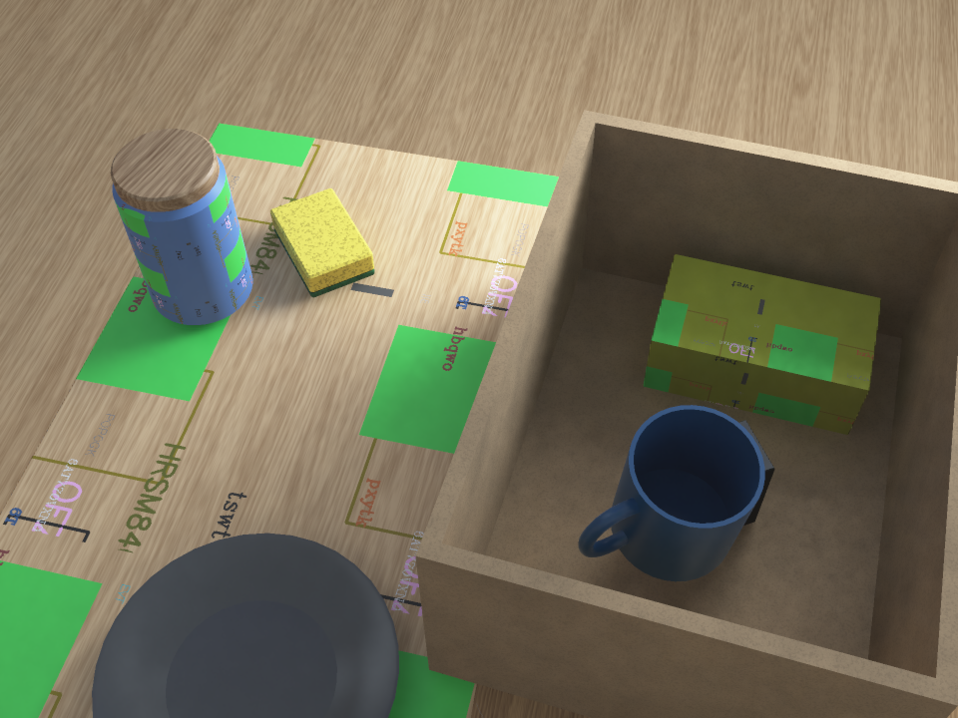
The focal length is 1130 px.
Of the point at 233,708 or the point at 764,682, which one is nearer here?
the point at 764,682

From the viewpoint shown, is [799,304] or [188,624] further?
[799,304]

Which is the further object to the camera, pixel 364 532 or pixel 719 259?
pixel 719 259

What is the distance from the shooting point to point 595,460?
88.0cm

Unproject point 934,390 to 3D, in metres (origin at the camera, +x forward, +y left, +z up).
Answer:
(0.773, -0.312, -0.022)

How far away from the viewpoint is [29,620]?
31.81 inches

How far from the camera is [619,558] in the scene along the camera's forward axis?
2.718 ft

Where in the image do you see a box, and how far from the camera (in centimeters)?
[763,344], 86.6 centimeters

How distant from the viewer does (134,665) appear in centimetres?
77.3

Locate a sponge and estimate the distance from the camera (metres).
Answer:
(322, 242), 0.989 metres

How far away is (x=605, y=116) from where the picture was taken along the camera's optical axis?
0.871 m

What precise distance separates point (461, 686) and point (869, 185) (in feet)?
1.534

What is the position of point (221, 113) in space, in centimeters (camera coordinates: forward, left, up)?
(251.6, 57.4, 54.7)

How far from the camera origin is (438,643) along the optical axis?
2.426ft

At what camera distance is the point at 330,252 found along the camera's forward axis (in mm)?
982

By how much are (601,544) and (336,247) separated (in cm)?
39.7

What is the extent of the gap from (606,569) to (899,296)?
333 millimetres

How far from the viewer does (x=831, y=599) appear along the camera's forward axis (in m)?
0.807

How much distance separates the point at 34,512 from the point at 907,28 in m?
2.432
